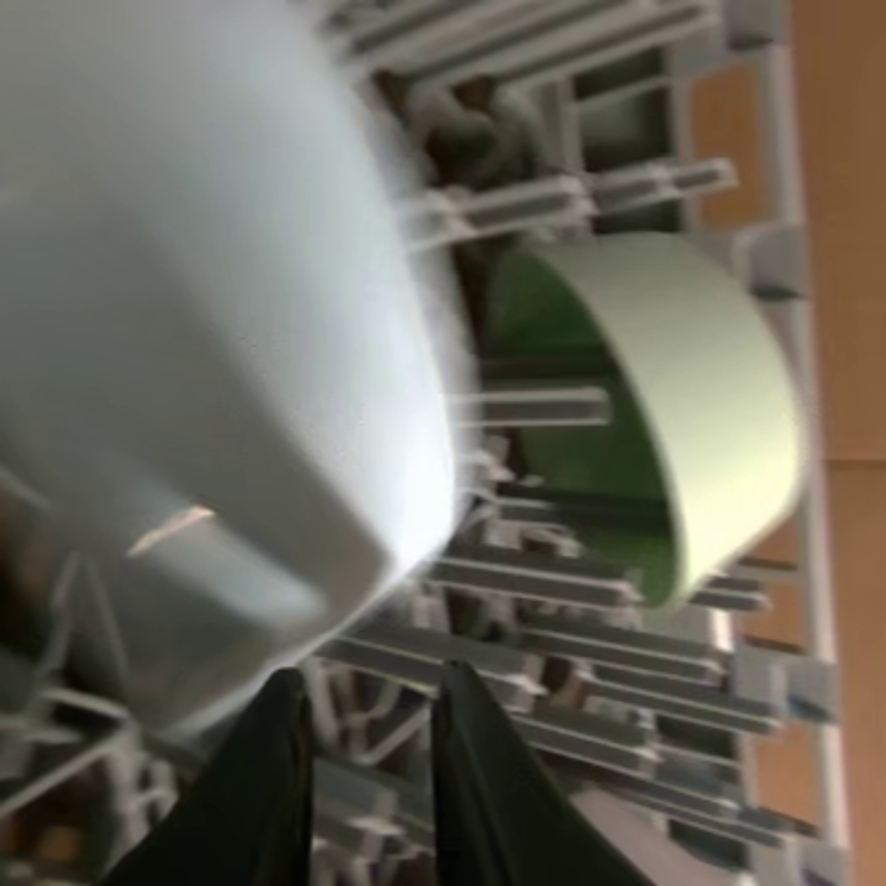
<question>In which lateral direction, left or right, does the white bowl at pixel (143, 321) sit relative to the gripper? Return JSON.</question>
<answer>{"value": "left"}</answer>
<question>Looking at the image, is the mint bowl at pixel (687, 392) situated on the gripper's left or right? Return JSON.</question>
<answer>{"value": "right"}</answer>
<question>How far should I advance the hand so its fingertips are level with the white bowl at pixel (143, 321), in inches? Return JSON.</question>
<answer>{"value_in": 2.8}</answer>
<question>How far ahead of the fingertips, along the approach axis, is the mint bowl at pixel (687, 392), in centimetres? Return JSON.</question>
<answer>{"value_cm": 11.8}</answer>
